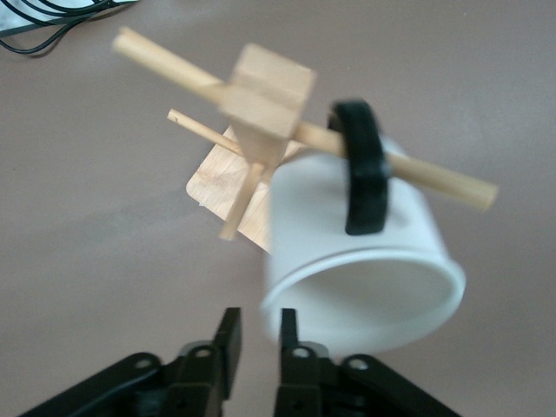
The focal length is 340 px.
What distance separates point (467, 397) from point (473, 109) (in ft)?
1.32

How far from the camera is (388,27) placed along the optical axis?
0.45m

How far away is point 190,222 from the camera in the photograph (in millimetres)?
449

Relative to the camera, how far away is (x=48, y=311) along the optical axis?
0.44 meters

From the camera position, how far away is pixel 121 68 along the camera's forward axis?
0.44 metres

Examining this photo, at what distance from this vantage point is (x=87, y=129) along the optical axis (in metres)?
0.44

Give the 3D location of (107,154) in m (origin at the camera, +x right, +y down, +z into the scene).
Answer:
(-0.230, -0.077, 0.443)

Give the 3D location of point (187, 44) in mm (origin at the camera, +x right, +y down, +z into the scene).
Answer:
(-124, -223, 444)

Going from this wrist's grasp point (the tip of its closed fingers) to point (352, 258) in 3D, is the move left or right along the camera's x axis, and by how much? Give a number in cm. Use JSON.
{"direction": "right", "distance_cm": 4.0}

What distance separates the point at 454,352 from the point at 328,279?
1.229 feet

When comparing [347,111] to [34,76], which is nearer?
[347,111]

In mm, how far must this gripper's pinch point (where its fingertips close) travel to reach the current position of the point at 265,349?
318

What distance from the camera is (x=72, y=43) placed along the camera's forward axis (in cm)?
43.9

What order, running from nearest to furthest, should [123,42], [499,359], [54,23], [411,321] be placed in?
[123,42], [411,321], [54,23], [499,359]

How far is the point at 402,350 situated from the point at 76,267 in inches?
18.02

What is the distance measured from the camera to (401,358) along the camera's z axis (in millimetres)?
465

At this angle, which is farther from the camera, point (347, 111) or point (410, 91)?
point (410, 91)

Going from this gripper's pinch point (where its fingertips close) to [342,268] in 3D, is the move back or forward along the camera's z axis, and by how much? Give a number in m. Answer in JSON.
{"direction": "forward", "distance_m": 0.038}

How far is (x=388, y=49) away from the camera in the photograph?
1.493ft

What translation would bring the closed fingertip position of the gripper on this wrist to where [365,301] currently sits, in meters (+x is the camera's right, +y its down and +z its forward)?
(0.062, -0.008, 0.040)

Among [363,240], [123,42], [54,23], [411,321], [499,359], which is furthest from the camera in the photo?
[499,359]

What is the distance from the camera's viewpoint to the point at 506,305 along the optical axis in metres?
0.47

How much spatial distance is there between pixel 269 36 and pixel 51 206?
1.204 feet

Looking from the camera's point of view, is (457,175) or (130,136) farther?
(130,136)

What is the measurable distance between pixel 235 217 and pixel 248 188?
2.2cm

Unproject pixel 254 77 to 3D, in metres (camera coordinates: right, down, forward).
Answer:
(-0.009, -0.045, 0.112)

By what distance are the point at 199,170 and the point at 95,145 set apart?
0.14 m
